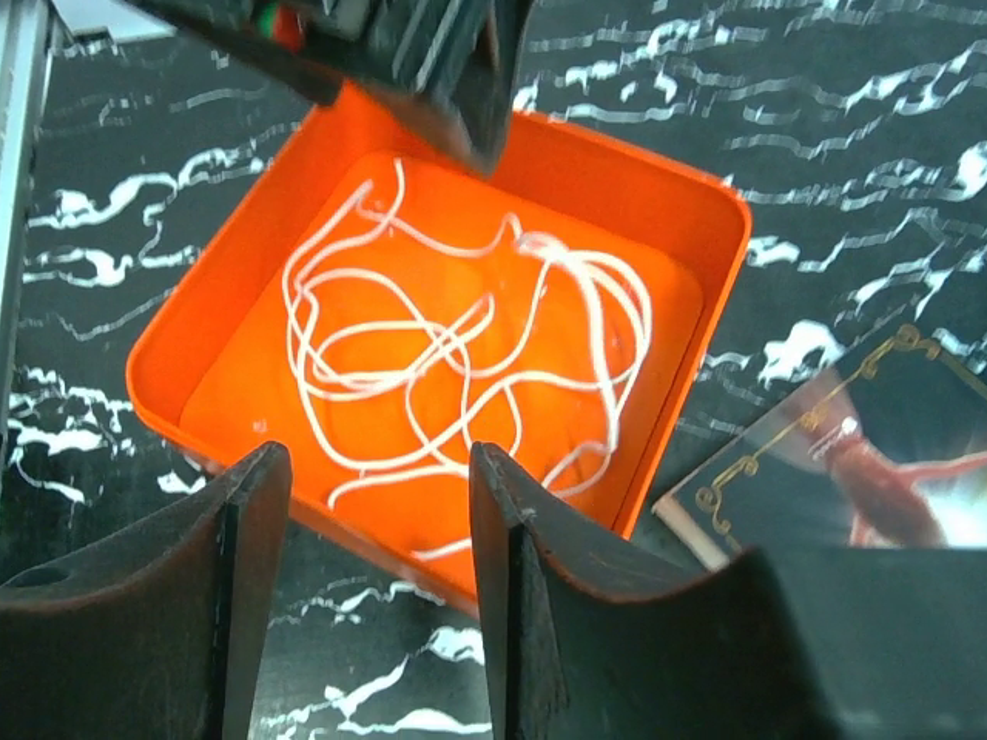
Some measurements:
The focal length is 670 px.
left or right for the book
For the book, it's right.
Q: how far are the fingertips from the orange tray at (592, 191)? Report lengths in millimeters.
That's about 199mm.
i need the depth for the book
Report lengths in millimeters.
259mm, roughly.
